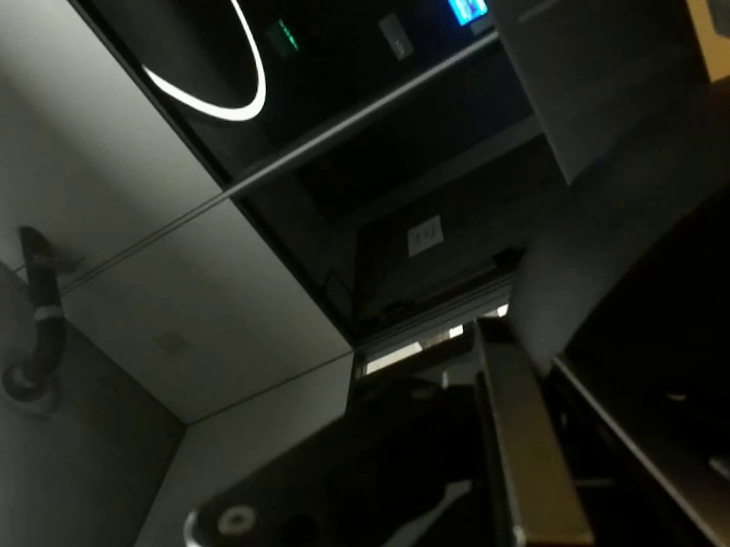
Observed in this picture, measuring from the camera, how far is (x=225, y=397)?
3288 millimetres

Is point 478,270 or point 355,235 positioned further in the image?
point 355,235

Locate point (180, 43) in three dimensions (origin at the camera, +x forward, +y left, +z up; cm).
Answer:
(307.2, 97.7, 122.9)

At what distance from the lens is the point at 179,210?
2.578 meters

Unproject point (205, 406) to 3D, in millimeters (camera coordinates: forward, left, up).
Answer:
(3340, 925, -782)

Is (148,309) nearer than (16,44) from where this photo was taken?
No

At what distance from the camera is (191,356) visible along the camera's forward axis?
3.114 meters

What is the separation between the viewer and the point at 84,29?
2.170 m

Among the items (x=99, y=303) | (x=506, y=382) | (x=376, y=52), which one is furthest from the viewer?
(x=376, y=52)

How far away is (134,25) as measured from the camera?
9.345ft

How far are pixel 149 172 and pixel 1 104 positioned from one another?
0.590 meters

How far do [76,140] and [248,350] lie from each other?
1.295m

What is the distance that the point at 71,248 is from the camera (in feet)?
8.985

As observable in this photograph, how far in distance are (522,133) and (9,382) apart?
3203 millimetres

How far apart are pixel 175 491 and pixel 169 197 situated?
158.0 cm

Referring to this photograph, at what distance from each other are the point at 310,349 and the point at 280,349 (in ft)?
0.528

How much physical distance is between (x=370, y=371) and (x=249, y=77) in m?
1.894

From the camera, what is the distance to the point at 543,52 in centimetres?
75.4

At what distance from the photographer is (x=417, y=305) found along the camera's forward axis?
3.104 meters

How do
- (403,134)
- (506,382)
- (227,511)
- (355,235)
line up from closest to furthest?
1. (227,511)
2. (506,382)
3. (403,134)
4. (355,235)

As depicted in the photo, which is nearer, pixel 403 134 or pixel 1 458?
pixel 1 458

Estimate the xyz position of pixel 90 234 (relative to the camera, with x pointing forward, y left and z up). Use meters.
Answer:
(2.683, 1.261, 0.180)

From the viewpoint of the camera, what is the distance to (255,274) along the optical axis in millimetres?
2773
